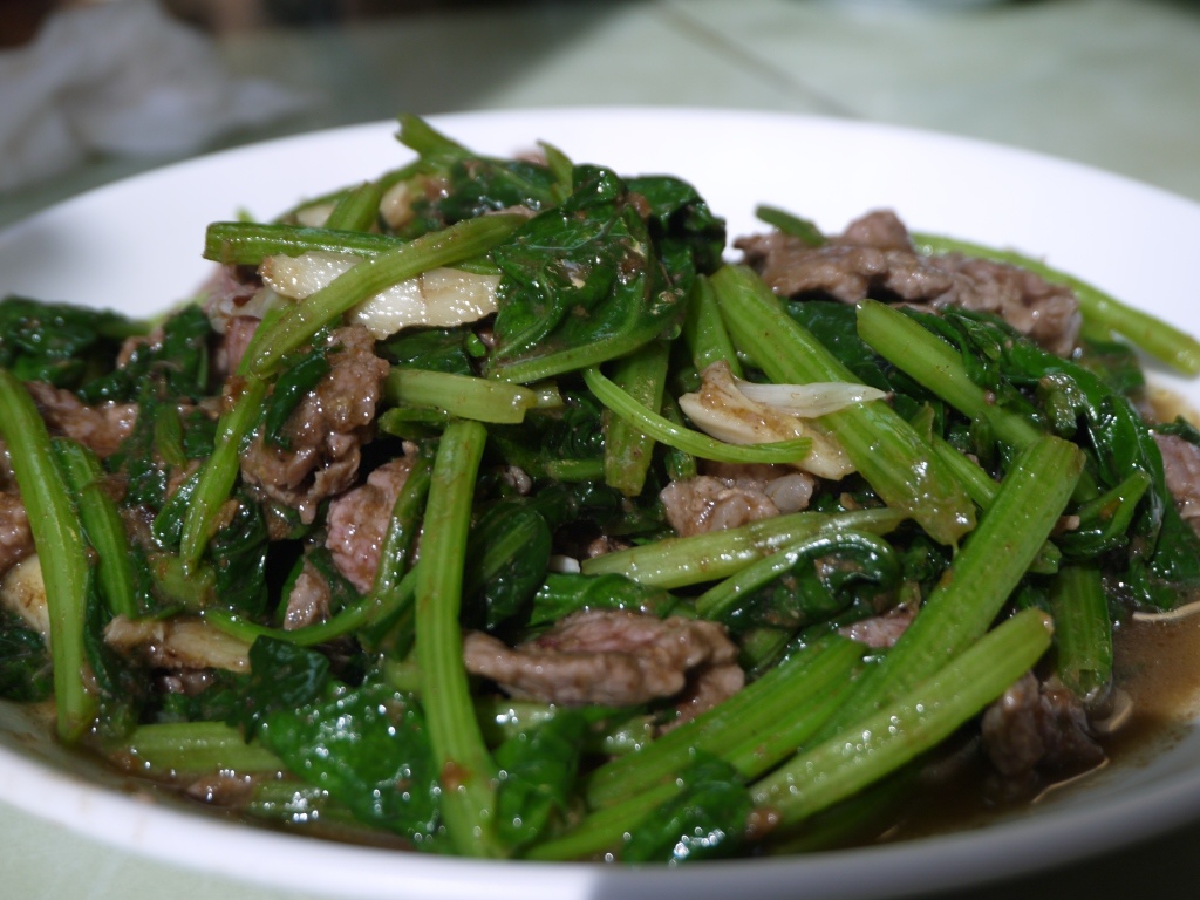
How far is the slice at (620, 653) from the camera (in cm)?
20.9
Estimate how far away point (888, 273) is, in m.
0.306
